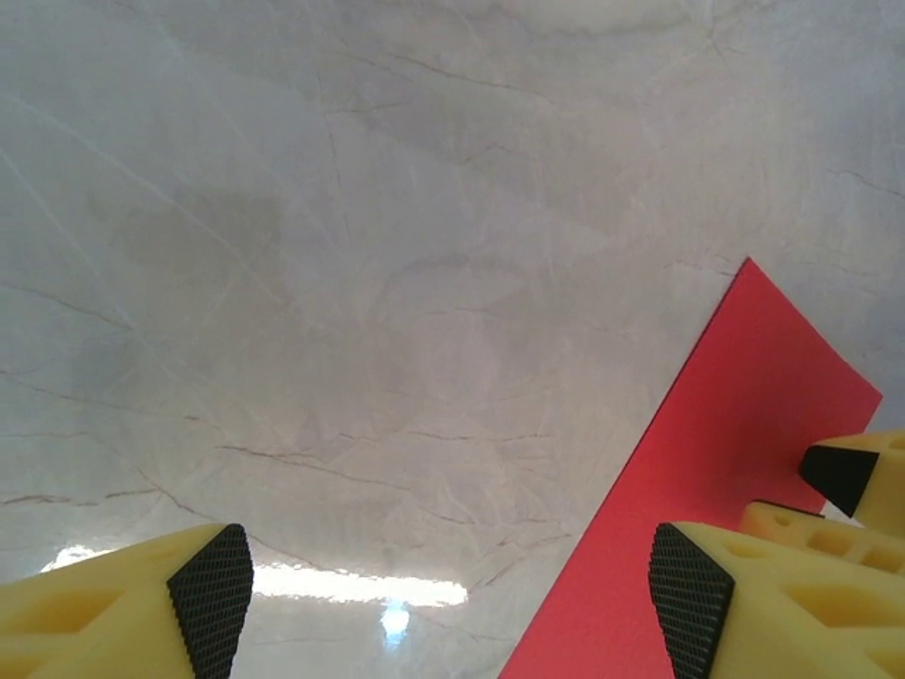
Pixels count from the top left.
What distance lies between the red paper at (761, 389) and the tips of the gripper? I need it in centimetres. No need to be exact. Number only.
15
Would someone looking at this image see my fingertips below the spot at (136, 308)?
yes
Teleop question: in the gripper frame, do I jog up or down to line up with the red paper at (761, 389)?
down
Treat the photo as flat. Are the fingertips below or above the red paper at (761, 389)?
below
